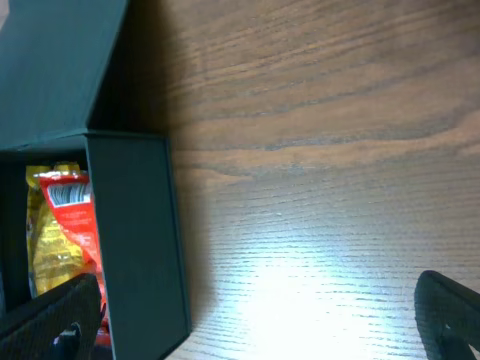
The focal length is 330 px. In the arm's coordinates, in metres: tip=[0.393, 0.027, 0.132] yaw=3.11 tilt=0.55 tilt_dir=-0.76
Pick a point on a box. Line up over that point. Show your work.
Box: pixel (28, 120)
Going straight down, the gripper lands at: (339, 216)
Gap right in the image ≈ -0.220 m
Gap up in the image ≈ 0.067 m
Image right, in the arm's axes = (cos(yaw), sin(yaw)) = (cos(3.11), sin(3.11)) = (-1.000, 0.032)
Image up, in the arm's axes = (-sin(yaw), cos(yaw)) = (-0.032, -1.000)
Move = gap right × image right + gap up × image up = -0.220 × (-1.000, 0.032) + 0.067 × (-0.032, -1.000) = (0.218, -0.074) m
New position = tip + move = (0.393, 0.027) + (0.218, -0.074) = (0.611, -0.047) m
Length of the move = √(0.218² + (-0.074)²) = 0.230 m
Lined up before moving (within 0.02 m)? 0.230 ≥ 0.02, so no
